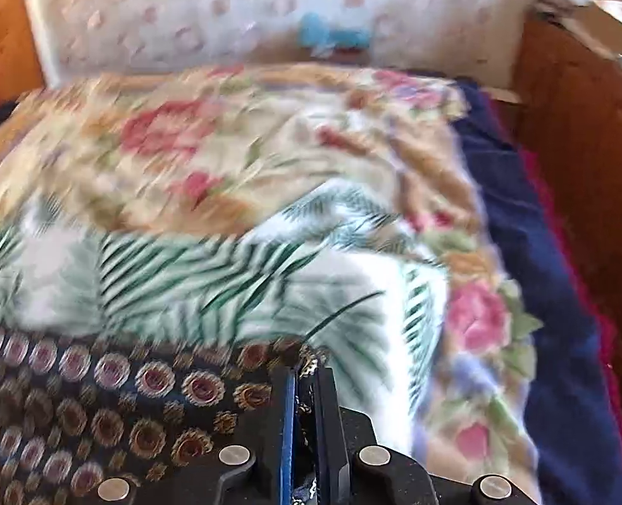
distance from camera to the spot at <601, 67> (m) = 0.910
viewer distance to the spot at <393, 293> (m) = 0.209
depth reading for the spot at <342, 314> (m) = 0.188
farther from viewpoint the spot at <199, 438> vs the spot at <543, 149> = spot at <543, 149>
